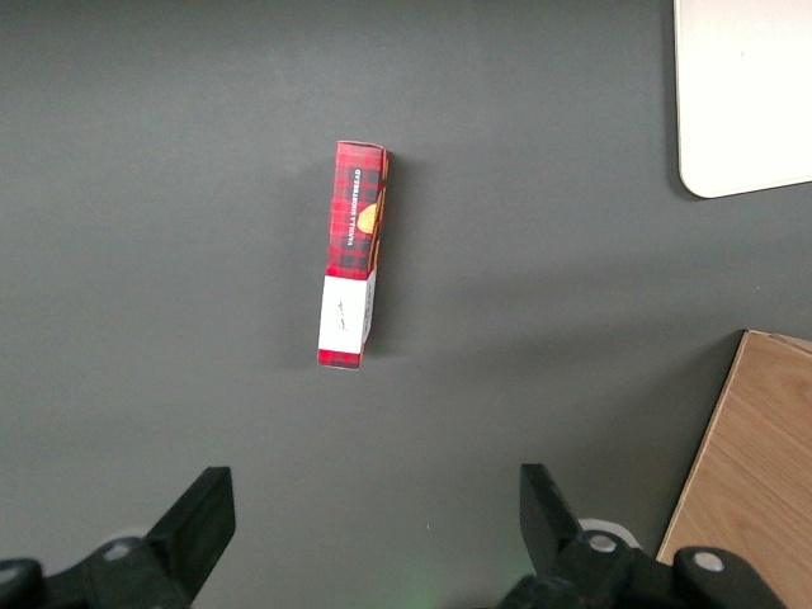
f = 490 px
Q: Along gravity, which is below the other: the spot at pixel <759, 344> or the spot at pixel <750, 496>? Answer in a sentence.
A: The one that's lower is the spot at pixel <759, 344>.
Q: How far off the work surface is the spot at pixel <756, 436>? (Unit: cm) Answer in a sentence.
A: Relative to the work surface, the height of the spot at pixel <756, 436> is 6.5 cm.
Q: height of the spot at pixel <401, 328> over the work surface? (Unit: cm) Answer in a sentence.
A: Relative to the work surface, the height of the spot at pixel <401, 328> is 0.0 cm.
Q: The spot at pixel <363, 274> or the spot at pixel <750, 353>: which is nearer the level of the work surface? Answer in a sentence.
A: Of the spot at pixel <363, 274> and the spot at pixel <750, 353>, the spot at pixel <750, 353> is lower.
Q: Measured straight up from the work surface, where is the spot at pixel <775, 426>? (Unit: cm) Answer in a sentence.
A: Relative to the work surface, the height of the spot at pixel <775, 426> is 8.1 cm.
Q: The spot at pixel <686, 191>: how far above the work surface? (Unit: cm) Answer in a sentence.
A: Measured up from the work surface, the spot at pixel <686, 191> is at 0.0 cm.
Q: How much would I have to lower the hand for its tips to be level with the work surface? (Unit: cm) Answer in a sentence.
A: The fingertips are 40.6 cm off the work surface.
